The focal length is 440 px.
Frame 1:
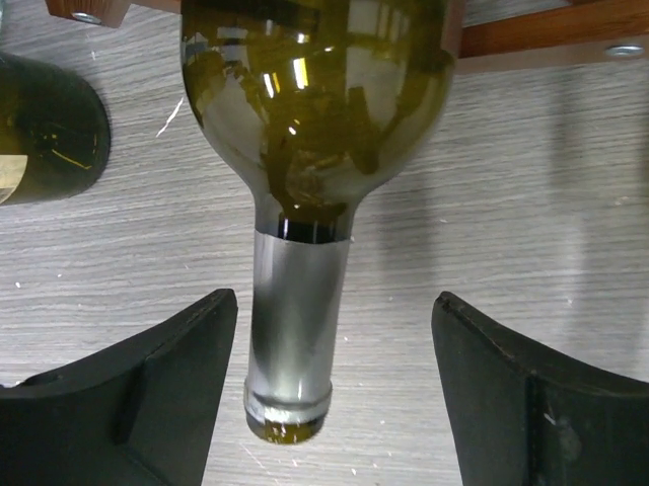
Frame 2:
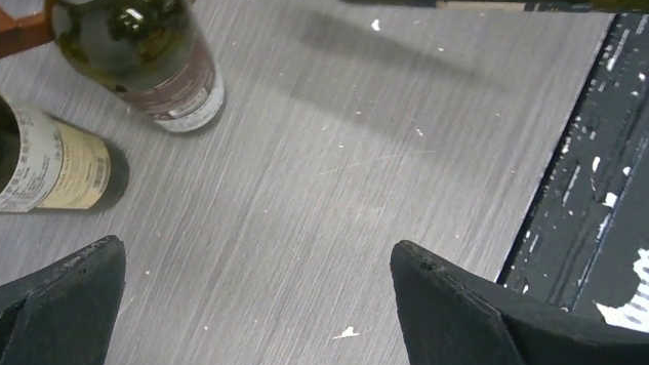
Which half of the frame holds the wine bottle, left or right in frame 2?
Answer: left
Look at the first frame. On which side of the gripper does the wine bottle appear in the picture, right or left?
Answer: left
